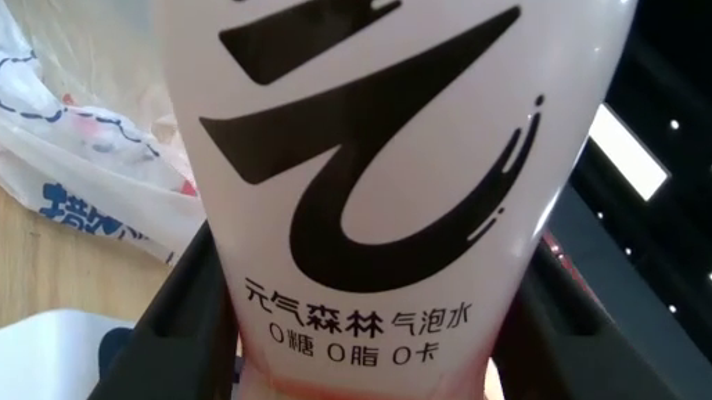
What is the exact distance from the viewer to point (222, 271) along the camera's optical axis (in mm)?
92

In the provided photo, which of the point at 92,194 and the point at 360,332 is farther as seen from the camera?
the point at 92,194

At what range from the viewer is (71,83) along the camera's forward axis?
0.297m

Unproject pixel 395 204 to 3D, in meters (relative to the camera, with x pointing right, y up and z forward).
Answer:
(0.005, -0.001, 0.062)

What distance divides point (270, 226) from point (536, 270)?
0.059 m

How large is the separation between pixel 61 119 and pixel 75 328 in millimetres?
106

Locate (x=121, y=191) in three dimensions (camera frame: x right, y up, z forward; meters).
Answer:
(-0.114, 0.004, 0.213)

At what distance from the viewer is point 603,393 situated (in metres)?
0.070

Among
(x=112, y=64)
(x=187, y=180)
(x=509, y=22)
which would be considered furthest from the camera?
(x=112, y=64)

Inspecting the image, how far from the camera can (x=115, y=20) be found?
0.366 meters

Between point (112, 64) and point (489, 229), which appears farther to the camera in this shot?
point (112, 64)

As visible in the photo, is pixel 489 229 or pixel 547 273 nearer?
pixel 489 229

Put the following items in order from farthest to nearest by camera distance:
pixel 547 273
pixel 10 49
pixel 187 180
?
1. pixel 187 180
2. pixel 10 49
3. pixel 547 273

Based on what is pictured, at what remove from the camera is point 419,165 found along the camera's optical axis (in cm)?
5.9

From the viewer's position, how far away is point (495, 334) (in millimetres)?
90

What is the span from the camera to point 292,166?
0.060 metres

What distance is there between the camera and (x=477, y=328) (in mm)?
82

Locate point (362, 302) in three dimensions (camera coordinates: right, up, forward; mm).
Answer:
(1, -16, 72)

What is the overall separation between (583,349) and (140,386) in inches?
2.85

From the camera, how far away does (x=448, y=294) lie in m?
0.072

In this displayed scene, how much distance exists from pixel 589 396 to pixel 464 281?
0.025m

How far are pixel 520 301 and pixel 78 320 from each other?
0.114 metres
